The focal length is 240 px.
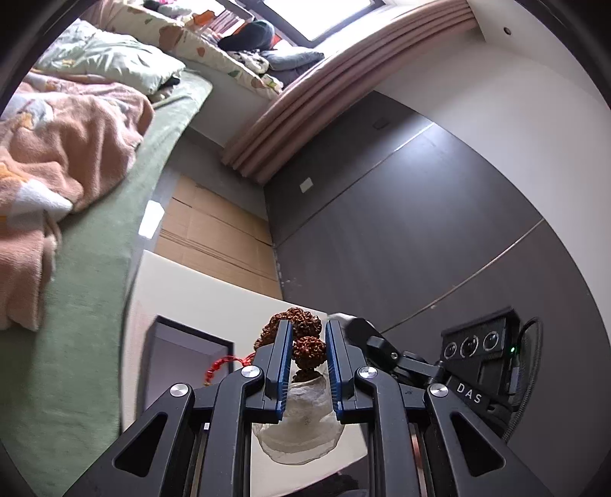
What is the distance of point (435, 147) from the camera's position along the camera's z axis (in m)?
0.874

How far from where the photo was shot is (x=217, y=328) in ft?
1.065

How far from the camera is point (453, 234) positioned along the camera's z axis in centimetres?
73.0

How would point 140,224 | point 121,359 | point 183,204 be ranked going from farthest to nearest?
point 183,204
point 140,224
point 121,359

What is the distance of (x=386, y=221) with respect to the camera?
94.6 cm

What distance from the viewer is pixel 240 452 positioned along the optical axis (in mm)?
44

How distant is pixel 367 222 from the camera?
101.5cm

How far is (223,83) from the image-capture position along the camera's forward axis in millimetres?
1086

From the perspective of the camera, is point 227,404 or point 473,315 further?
point 473,315

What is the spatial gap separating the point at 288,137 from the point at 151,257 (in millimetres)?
1433

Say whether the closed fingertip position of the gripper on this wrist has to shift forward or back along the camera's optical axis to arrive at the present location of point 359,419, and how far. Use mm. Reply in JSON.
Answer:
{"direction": "back", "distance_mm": 65}

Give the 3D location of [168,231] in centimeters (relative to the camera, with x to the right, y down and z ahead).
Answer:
(-58.9, -14.9, 86.9)

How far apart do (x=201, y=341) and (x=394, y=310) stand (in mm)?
712

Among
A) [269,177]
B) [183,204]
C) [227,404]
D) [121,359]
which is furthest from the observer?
[269,177]

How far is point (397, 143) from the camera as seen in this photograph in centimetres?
102.9

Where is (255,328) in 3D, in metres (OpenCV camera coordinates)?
(-0.088, 0.106, 0.385)

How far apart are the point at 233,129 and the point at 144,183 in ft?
4.319

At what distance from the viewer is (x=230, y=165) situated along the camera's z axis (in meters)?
1.476

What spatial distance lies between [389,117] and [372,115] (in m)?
0.142

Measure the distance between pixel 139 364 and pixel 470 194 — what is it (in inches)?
40.99

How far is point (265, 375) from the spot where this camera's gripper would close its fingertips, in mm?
56

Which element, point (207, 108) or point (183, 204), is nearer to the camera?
point (183, 204)

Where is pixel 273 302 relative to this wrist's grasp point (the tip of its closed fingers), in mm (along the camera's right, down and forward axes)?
(-66, 38, 327)

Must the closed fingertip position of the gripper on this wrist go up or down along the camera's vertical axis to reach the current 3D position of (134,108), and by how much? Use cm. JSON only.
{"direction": "up", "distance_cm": 37.1}

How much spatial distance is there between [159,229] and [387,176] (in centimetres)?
104.7

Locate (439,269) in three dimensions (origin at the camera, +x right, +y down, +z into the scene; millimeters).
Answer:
(464, 12, 733)

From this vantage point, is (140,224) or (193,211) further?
(193,211)
